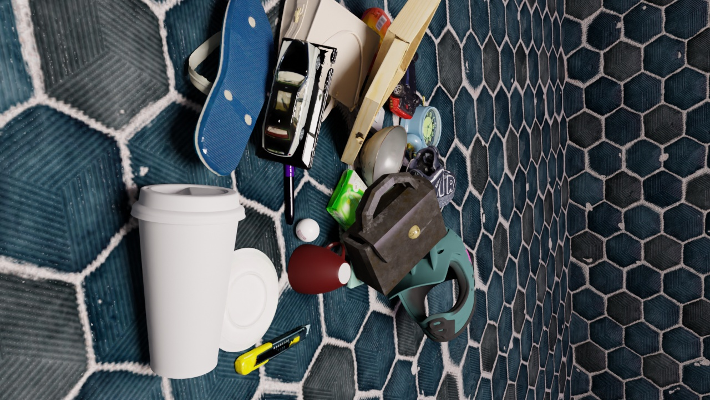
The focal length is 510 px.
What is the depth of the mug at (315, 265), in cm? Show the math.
Edges: (287, 268), (350, 268)
Physical span across the line of sight: about 11.0 cm
Apparent span = 350 - 287 = 63 px
Depth = focal length * physical span / apparent span = 510 * 11.0 / 63 = 89.0 cm
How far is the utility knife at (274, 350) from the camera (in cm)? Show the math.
Edges: (235, 370), (309, 324)
Physical span across the line of sight: about 14.3 cm
Apparent span = sqrt((309 - 235)^2 + (370 - 324)^2) = 87 px
Depth = focal length * physical span / apparent span = 510 * 14.3 / 87 = 83.8 cm
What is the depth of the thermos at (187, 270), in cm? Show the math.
Edges: (187, 184), (187, 378)
Physical span across the line of sight: about 23.9 cm
Apparent span = 378 - 184 = 194 px
Depth = focal length * physical span / apparent span = 510 * 23.9 / 194 = 62.8 cm
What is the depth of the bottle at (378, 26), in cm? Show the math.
Edges: (363, 11), (384, 37)
Physical span across the line of sight: about 6.5 cm
Apparent span = sqrt((384 - 363)^2 + (37 - 11)^2) = 33 px
Depth = focal length * physical span / apparent span = 510 * 6.5 / 33 = 100.5 cm
